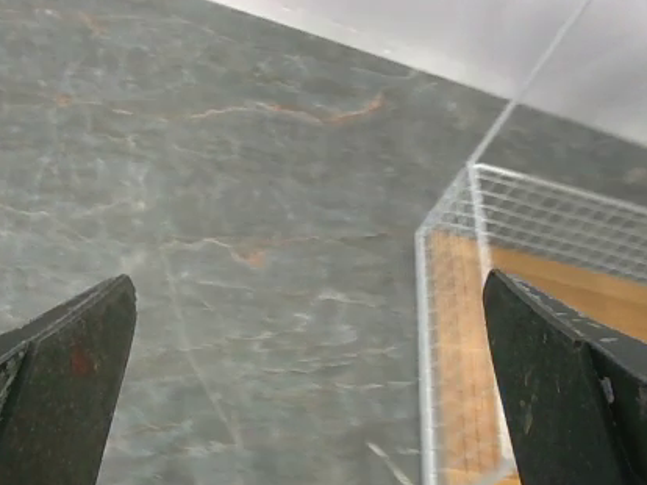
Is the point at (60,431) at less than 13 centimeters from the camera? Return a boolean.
true

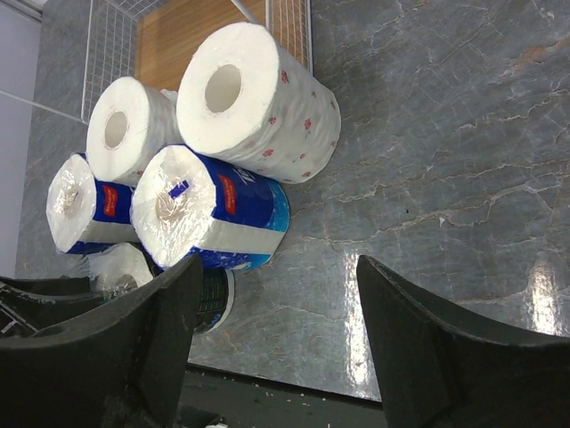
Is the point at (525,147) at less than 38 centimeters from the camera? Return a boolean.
true

